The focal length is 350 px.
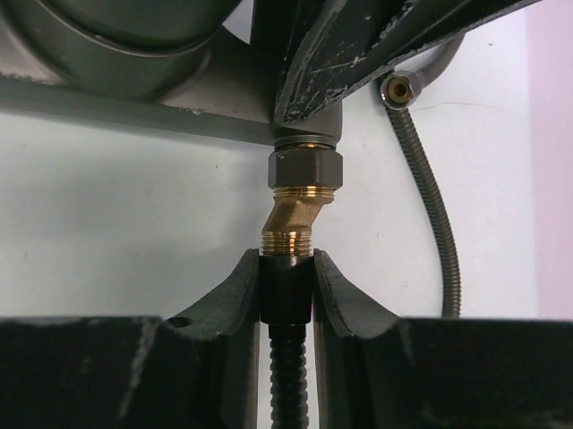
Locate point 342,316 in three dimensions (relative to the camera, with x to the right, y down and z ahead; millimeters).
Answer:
(12, 22, 78)

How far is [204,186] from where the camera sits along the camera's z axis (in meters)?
0.161

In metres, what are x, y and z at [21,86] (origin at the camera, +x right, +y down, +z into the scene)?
(-0.074, -0.036, 0.095)

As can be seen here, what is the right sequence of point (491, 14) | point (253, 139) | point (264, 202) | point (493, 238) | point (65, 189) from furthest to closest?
point (493, 238), point (264, 202), point (253, 139), point (65, 189), point (491, 14)

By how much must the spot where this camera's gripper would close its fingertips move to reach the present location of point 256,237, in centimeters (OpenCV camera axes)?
(-1.6, -0.6, 3.0)

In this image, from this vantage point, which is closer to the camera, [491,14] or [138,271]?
[491,14]

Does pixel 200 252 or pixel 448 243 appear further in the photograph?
pixel 448 243

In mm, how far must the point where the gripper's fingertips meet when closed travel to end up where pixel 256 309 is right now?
39

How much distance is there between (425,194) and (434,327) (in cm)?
27.0

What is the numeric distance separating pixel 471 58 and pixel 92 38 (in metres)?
0.385

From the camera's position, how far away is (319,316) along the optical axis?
0.110 meters

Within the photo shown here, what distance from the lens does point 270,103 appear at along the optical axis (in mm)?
128

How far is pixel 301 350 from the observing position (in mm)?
126

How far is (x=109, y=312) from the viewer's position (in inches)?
5.27

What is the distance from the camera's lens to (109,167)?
0.134 meters

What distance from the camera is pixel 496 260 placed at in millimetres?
398

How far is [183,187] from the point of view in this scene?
15.4 cm

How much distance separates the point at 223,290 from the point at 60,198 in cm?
7.3

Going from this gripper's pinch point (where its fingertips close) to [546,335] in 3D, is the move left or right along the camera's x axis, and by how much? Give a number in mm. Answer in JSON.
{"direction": "right", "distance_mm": 26}

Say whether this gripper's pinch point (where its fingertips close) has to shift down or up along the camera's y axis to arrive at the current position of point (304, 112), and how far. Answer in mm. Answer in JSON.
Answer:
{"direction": "up", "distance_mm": 54}

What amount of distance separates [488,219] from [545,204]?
199 millimetres

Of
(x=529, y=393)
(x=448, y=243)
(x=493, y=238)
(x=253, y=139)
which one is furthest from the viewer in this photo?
(x=493, y=238)

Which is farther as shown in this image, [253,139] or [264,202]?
[264,202]

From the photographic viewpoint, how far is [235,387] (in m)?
0.077

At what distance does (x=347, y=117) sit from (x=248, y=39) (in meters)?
0.082

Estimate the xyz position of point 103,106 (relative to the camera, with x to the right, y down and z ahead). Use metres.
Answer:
(-0.058, -0.034, 0.107)

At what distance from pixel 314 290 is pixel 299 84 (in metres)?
0.071
